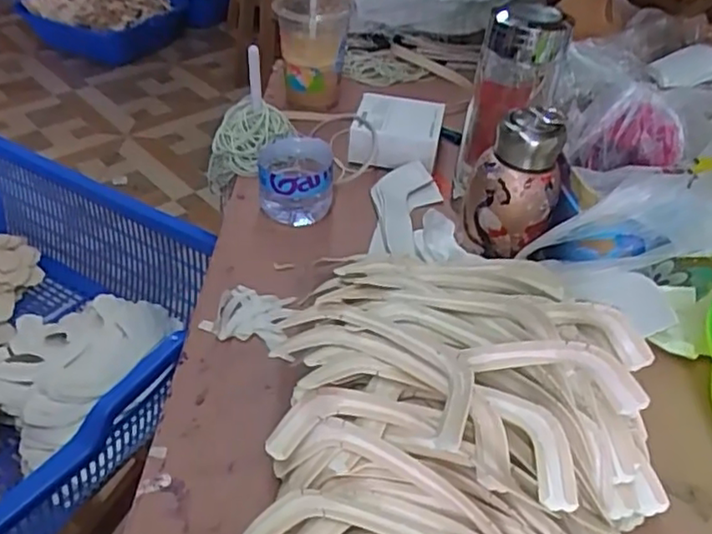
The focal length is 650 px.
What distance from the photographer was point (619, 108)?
57.3 cm

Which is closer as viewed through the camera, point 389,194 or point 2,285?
point 389,194

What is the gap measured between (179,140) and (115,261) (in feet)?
4.923

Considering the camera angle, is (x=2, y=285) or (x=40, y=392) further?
(x=2, y=285)

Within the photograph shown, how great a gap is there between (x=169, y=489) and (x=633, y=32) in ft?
2.049

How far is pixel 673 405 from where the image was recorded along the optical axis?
0.469m

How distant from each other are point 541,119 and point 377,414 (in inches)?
10.58

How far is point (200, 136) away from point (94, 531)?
1553mm

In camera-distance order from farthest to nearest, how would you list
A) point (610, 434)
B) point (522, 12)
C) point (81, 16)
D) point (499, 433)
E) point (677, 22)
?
point (81, 16), point (677, 22), point (522, 12), point (610, 434), point (499, 433)

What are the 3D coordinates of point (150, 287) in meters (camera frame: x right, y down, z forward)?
(-0.270, 0.026, 0.834)

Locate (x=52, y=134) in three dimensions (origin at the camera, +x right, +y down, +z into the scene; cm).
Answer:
(-105.0, -45.9, 217.2)

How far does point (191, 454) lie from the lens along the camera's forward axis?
0.419 meters

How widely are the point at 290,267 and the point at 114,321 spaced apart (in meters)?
0.283

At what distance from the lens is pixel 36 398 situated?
660mm

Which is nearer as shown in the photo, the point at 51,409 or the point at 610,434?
the point at 610,434

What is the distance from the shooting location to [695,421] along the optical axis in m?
0.464

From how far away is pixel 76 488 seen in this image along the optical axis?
587 mm

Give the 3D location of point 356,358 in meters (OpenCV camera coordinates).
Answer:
(0.000, 0.056, 0.401)

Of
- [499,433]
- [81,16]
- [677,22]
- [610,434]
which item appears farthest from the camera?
[81,16]

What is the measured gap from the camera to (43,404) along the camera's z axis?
0.657 m

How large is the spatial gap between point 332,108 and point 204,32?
2.176 meters

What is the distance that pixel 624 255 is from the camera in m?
0.524

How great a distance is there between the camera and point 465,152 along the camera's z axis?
0.664 metres
